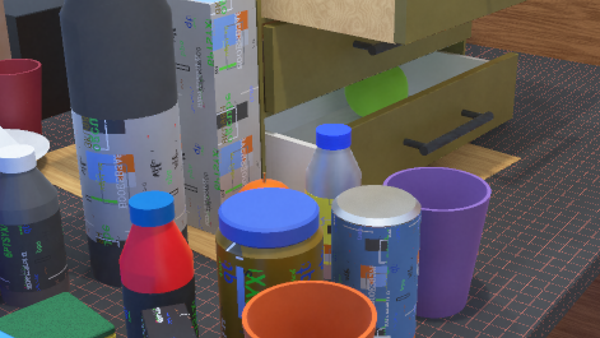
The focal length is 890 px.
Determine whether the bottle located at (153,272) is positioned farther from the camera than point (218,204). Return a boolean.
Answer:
False
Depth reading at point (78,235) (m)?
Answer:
0.871 metres
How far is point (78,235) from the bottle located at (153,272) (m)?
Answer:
0.298 metres
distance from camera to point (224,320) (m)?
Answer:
0.620 metres
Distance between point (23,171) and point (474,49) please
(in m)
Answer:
0.940 metres
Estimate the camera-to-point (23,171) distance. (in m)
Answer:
0.719 metres
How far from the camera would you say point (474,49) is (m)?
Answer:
1.480 metres
